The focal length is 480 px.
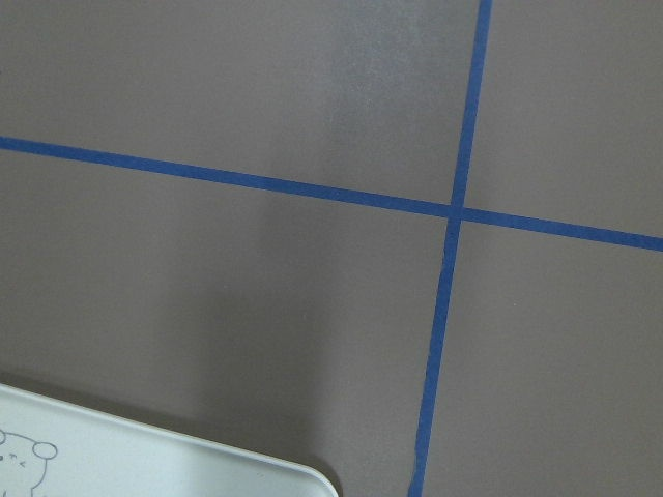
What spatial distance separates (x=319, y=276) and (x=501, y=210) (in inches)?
5.79

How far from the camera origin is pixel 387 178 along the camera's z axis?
367 millimetres

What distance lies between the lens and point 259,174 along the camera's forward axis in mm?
371

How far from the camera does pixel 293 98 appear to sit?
37.4cm

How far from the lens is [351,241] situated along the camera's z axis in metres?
0.365

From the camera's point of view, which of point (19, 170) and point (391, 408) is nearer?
point (391, 408)

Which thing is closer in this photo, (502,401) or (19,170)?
(502,401)

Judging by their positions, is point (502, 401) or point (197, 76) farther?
point (197, 76)

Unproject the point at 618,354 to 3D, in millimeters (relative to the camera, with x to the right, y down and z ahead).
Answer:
(212, 80, 352)

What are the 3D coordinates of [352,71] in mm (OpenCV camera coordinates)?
(16, -137, 374)

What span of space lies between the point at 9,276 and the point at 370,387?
0.292 m

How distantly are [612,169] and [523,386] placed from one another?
0.582 feet

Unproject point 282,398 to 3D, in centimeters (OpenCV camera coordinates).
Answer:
(-3.7, 11.3, 35.8)

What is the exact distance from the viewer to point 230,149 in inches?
14.69

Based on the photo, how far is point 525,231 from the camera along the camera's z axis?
36.1 cm

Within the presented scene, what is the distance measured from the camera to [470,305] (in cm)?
35.8

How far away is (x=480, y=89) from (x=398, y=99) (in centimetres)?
6.3

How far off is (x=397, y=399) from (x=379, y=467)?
0.168 feet

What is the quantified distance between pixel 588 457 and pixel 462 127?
26.1 centimetres

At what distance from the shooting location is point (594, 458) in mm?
347

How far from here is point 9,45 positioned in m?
0.386
